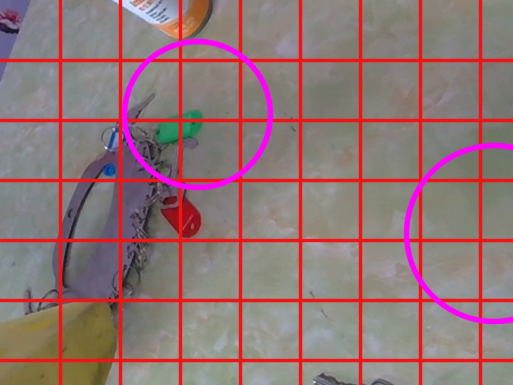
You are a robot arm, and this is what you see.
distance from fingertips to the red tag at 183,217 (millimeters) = 274
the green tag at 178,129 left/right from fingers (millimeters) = left 112
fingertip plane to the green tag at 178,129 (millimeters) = 274
